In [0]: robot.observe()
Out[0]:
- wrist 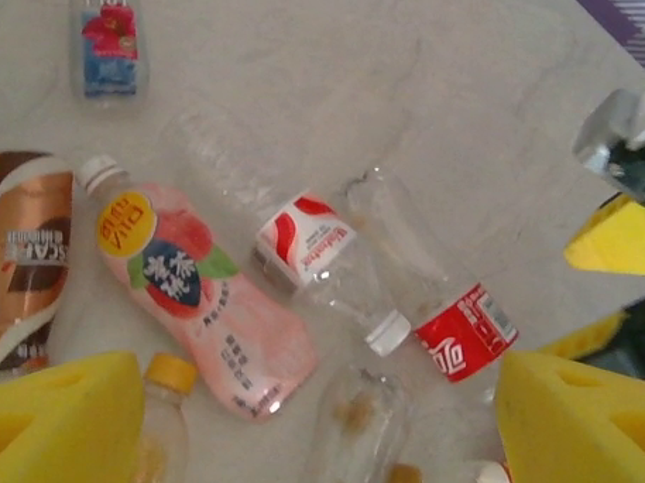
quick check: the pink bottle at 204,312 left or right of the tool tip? Left.
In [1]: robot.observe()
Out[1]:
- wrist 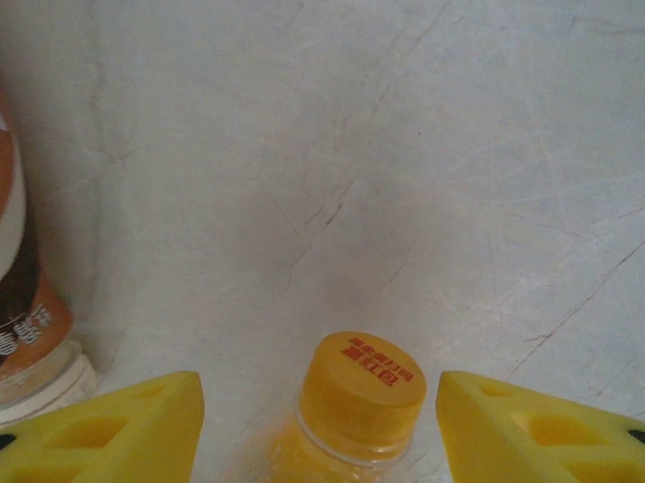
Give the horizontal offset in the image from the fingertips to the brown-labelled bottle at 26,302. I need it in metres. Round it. 0.08 metres left.
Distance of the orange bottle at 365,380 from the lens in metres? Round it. 0.09 metres.
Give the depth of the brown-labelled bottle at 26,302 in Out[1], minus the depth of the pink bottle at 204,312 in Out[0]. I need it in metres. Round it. -0.23 metres.
